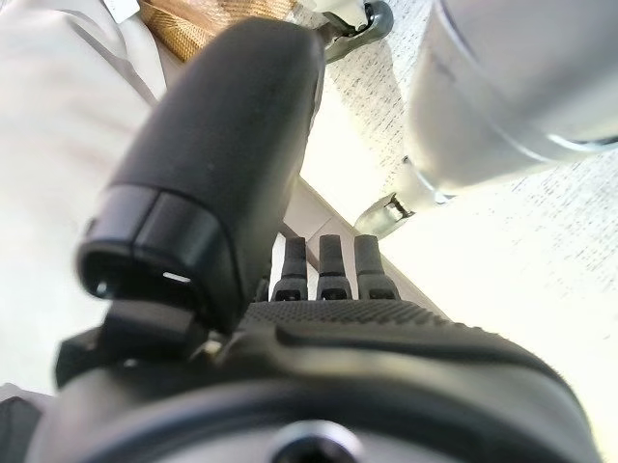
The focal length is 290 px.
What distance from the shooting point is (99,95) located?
451 millimetres

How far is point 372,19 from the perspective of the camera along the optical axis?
518 millimetres

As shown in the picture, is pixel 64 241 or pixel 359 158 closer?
pixel 64 241

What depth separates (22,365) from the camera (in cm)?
33.7

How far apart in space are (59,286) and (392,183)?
56.2cm

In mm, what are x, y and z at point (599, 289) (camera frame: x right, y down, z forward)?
(551, 105, 504)

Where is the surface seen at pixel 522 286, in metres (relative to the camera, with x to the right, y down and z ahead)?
(0.437, 0.105, 0.537)

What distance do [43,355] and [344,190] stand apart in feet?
1.781

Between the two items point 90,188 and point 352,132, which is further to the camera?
point 352,132

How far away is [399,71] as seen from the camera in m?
0.552

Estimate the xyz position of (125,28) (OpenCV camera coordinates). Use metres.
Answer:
(-0.298, -0.374, 0.540)

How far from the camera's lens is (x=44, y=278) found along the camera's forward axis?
0.339 meters

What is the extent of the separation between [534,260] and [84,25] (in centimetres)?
89.7

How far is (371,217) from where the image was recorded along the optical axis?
0.579m

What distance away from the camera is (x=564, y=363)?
0.535 m

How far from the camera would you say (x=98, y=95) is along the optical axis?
1.472ft

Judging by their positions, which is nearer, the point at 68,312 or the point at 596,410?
the point at 68,312

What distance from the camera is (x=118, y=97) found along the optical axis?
467mm

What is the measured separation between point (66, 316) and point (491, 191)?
0.676m

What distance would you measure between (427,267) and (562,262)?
220mm

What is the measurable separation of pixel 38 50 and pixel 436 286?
2.595ft
